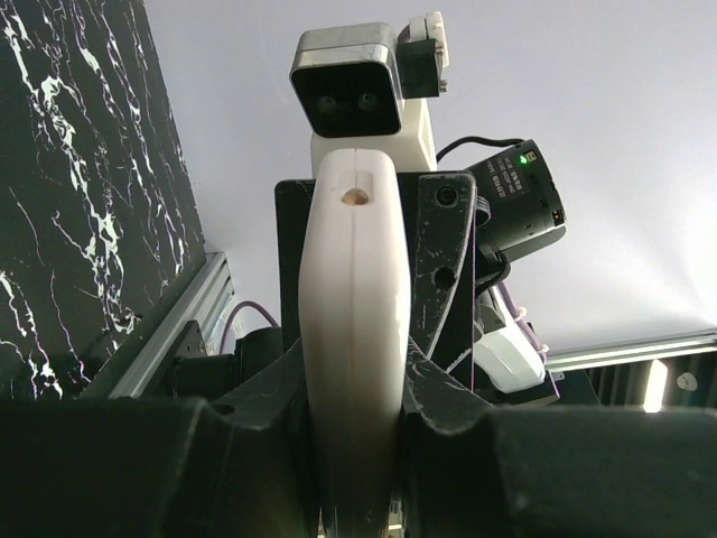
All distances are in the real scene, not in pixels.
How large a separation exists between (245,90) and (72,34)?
0.925 ft

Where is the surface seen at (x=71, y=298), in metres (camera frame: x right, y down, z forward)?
(-0.213, 0.019, 0.319)

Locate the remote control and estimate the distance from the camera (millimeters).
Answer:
[354,303], 65 millimeters

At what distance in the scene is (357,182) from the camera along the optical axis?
8.2cm

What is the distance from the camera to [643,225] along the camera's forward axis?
755 mm

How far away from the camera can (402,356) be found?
0.073 m

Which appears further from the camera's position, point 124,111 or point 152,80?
point 152,80

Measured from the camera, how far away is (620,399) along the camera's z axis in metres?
3.101

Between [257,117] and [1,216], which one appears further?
[257,117]

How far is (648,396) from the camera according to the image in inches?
104.76

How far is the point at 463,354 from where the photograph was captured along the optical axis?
19.1cm

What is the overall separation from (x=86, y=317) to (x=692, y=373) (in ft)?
9.679

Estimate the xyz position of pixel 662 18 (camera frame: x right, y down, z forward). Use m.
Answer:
(0.435, -0.367, 0.623)

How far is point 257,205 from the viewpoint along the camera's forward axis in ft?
2.291

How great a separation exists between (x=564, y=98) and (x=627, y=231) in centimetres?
26.8

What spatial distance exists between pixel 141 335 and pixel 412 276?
1.134 feet

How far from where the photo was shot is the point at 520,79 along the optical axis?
2.119 feet

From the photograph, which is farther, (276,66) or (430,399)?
(276,66)
